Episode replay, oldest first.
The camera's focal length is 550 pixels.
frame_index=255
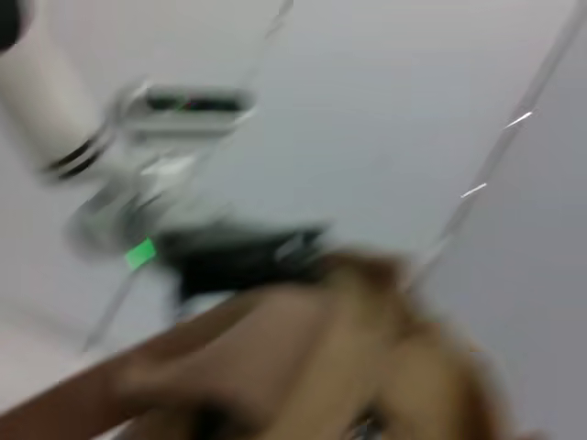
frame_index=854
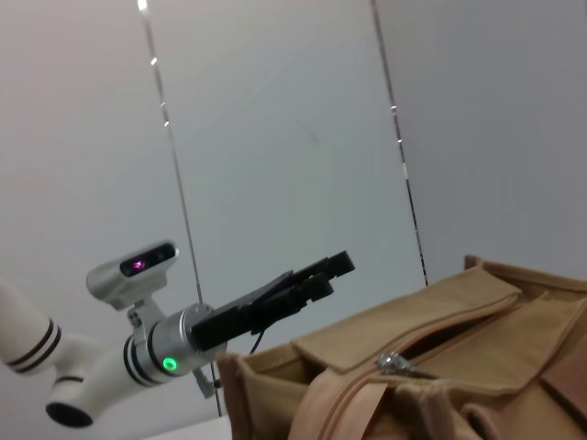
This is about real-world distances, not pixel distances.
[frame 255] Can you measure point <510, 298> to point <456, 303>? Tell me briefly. Just about 91 mm.
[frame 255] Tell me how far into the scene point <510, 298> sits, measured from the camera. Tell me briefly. Maybe 730 mm.
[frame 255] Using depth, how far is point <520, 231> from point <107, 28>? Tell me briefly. 603 mm or so.
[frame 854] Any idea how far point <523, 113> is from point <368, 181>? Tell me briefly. About 289 mm, straight-line.
